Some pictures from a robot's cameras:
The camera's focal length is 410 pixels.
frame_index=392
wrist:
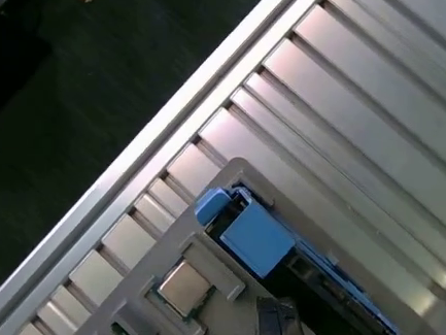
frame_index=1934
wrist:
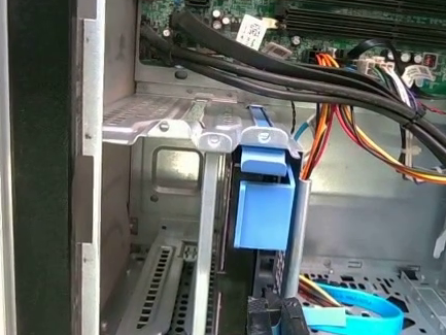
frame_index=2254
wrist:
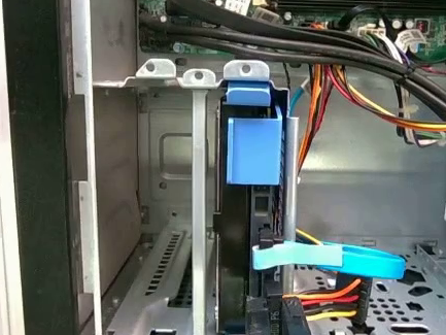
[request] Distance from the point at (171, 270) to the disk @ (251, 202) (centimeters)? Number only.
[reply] 10.5
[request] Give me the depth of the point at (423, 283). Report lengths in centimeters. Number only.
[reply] 27.1
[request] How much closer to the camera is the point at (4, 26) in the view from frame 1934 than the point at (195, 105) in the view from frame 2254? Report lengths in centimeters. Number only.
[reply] 3.8
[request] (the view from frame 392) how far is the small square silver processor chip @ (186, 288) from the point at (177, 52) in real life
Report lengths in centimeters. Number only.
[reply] 94.3
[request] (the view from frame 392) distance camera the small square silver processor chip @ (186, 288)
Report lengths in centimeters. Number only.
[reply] 32.1
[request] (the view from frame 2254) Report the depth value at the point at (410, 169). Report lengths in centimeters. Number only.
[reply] 31.5
